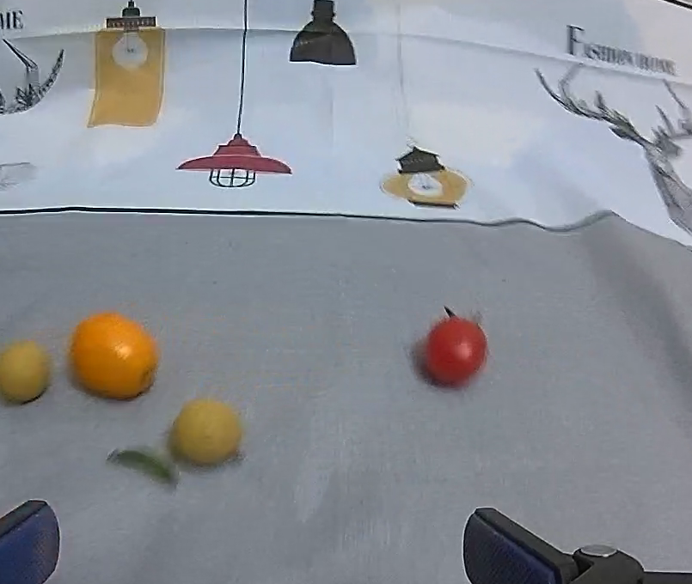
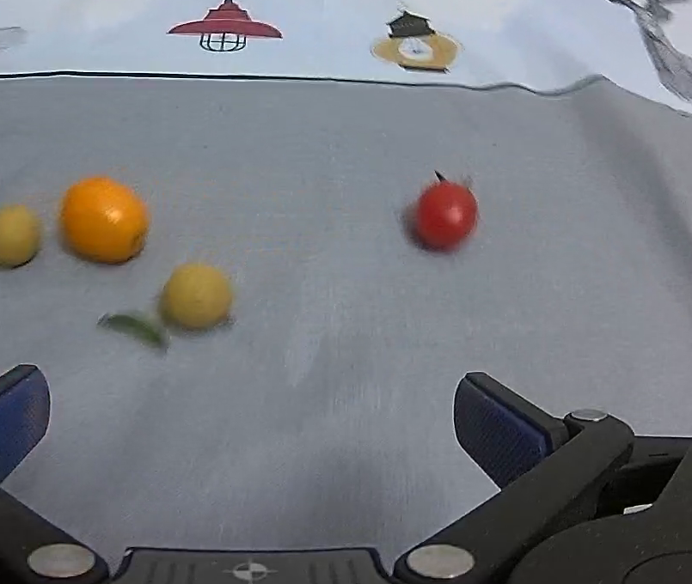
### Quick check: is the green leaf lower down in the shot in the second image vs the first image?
no

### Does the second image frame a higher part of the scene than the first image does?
no

